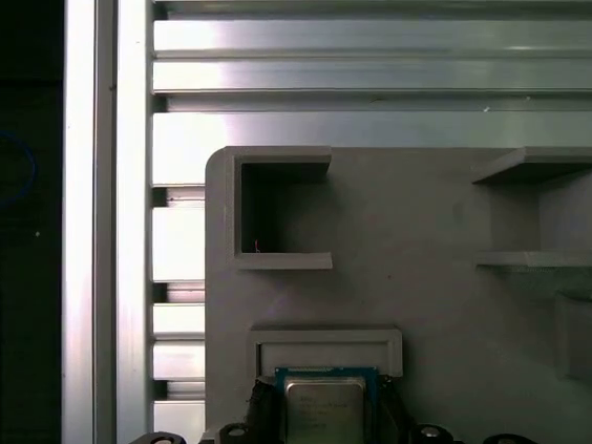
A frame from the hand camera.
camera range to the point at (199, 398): 16.8 centimetres.
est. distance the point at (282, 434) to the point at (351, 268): 6.6 centimetres.
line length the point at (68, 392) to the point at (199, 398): 5.4 centimetres.
